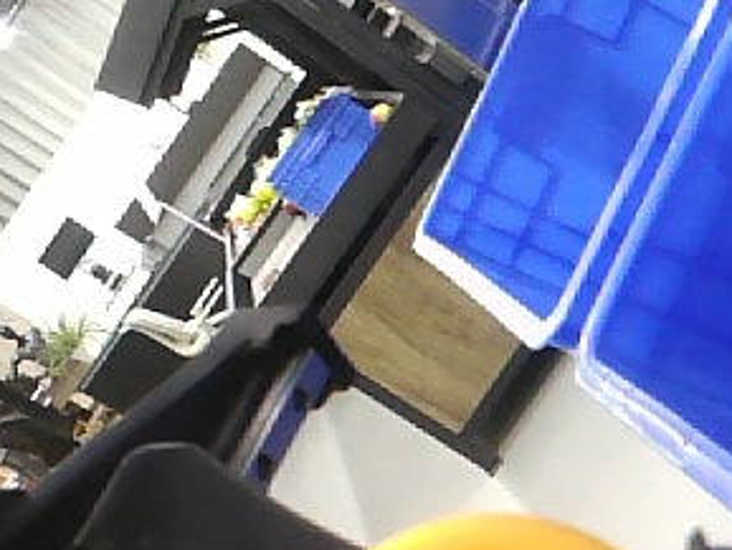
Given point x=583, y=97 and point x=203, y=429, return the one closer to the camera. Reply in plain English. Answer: I'd say point x=203, y=429.
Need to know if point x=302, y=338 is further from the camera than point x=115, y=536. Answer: yes
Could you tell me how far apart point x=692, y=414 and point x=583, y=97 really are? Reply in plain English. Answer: Around 0.492 m, point to point.
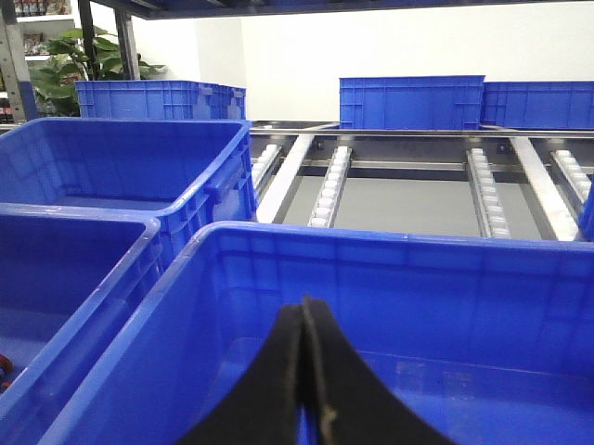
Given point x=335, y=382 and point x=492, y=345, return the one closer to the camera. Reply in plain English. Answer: I'd say point x=335, y=382.
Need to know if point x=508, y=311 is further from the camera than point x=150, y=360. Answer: yes
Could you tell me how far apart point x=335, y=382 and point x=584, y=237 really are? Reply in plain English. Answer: Around 0.723 m, point to point.
